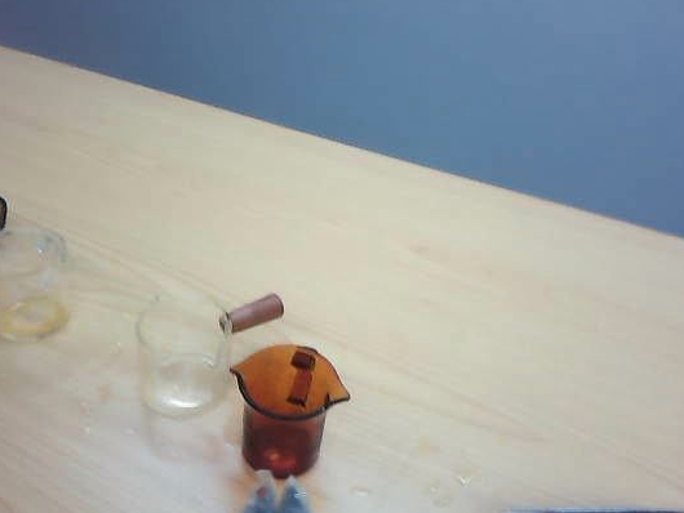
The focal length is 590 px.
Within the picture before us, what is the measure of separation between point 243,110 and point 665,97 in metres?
0.51

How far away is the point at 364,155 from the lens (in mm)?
759

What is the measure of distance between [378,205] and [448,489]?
0.35 metres

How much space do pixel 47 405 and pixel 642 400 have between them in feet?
1.41

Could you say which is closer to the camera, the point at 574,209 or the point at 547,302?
the point at 547,302

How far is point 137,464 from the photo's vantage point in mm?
350

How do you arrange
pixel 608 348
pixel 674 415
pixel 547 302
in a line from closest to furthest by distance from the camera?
pixel 674 415
pixel 608 348
pixel 547 302

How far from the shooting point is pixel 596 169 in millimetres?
677

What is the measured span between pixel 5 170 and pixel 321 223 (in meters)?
0.33

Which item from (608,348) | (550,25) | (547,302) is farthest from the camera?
(550,25)

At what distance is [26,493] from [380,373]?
240mm

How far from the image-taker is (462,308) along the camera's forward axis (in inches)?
20.51

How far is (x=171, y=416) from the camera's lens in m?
0.38

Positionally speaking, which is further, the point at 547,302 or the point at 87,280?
the point at 547,302

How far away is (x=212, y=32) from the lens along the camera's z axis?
0.77 m

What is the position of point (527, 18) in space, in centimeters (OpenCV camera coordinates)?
(19.4, -24.9, 62.5)

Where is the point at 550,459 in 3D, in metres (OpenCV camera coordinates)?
(0.140, 0.137, 0.397)

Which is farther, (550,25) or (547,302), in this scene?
(550,25)

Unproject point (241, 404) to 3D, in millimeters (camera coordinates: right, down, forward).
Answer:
(-68, 101, 399)

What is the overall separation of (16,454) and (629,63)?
63.8 cm

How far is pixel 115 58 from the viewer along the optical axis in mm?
845

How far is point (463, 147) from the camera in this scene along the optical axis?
2.366ft

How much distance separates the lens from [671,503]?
0.38 m
